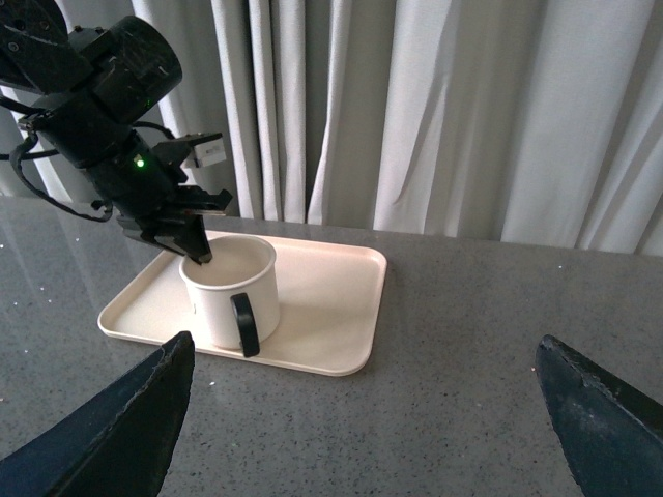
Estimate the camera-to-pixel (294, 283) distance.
526 millimetres.

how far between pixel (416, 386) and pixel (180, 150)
303 millimetres.

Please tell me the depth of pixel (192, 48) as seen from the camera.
569 millimetres.

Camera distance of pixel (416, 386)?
387 millimetres.

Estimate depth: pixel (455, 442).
339 millimetres.

